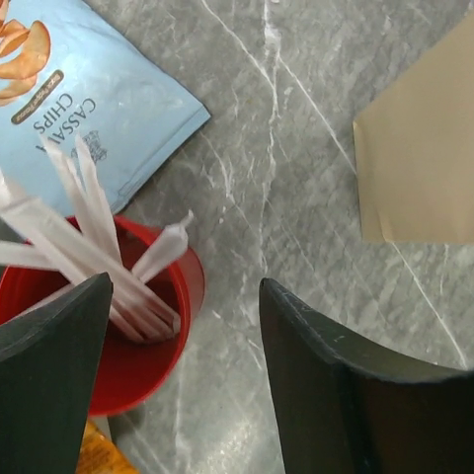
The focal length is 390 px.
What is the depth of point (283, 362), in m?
0.107
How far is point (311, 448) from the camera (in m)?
0.082
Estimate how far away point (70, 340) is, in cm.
10.5
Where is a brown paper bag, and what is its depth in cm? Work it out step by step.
Position in the image: (435, 138)
Endpoints: (435, 46), (435, 241)
Size in pixels = 241 - 46 = 195 px
Actual size ≈ 10.7 cm
Distance = focal length · actual size / size in pixels = 390 · 10.7 / 195 = 21.4 cm
